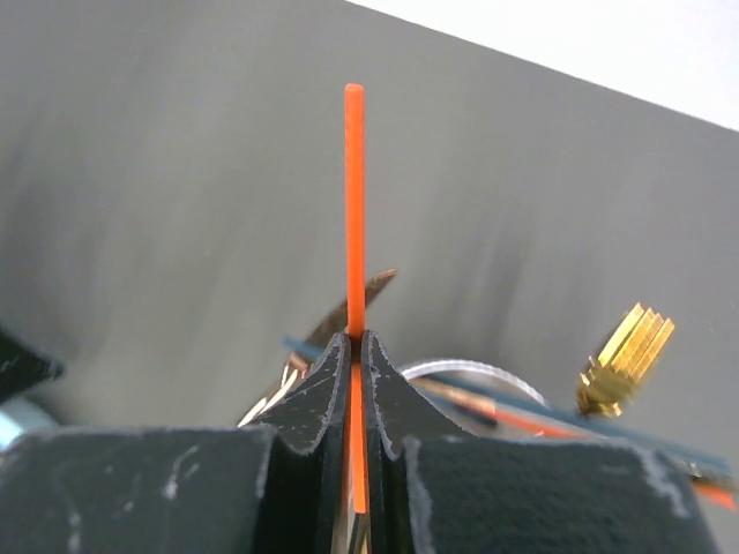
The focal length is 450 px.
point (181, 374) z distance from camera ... 366 millimetres
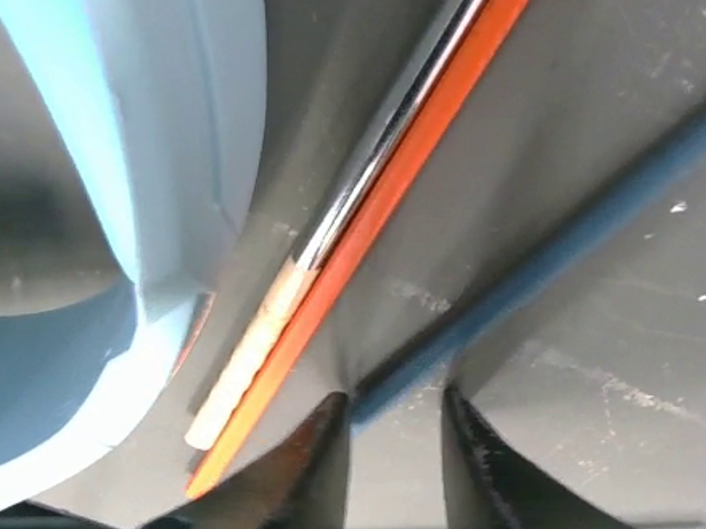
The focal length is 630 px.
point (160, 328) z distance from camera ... 81 millimetres
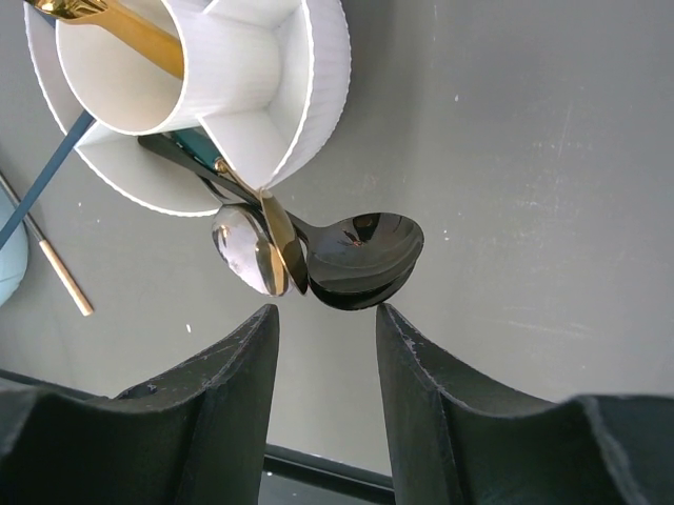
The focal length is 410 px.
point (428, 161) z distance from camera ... 261 millimetres
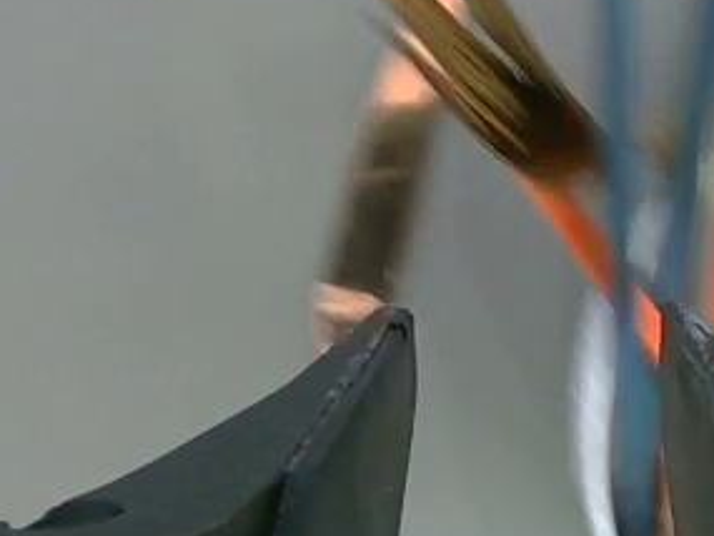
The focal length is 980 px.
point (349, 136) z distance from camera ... 280 millimetres
